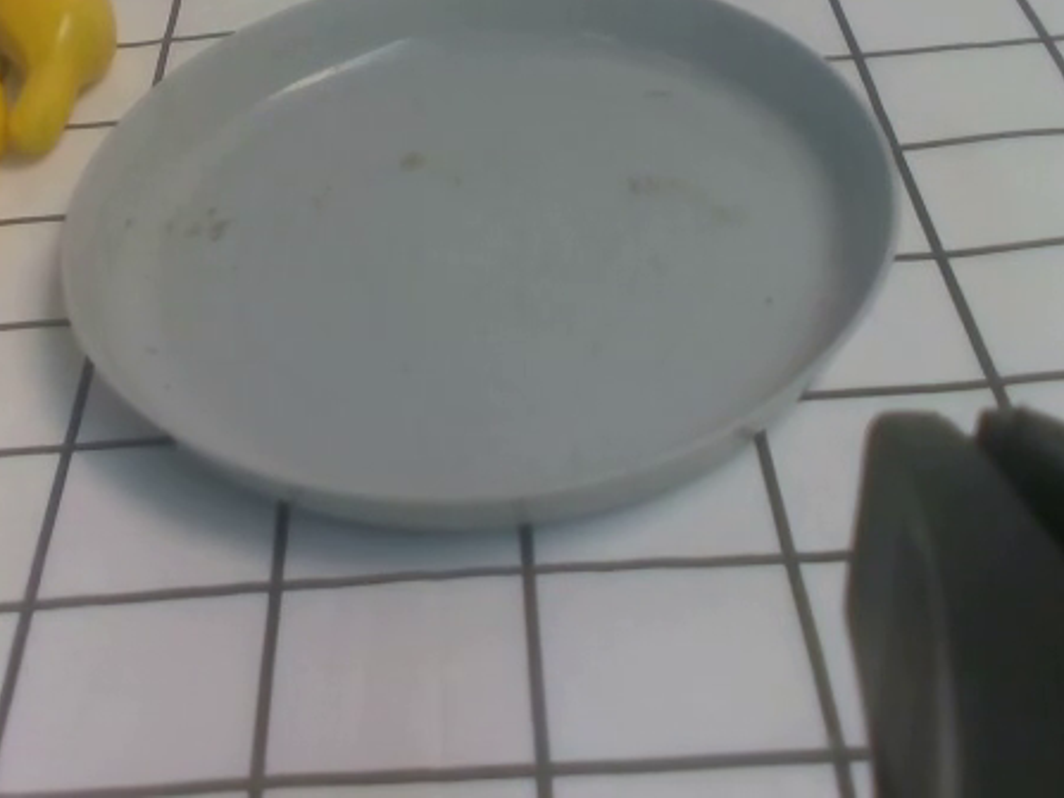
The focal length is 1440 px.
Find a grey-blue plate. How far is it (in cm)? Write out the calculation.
Position in the image: (460, 248)
Edges: (65, 247), (891, 247)
Size in the image = 891 - 65 = 826 px
Real size ≈ 18.8 cm
Distance = focal length * real size / size in the image = 1440 * 18.8 / 826 = 32.8 cm
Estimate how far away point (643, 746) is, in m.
0.25
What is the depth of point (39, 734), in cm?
26.5
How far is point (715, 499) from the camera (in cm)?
28.7
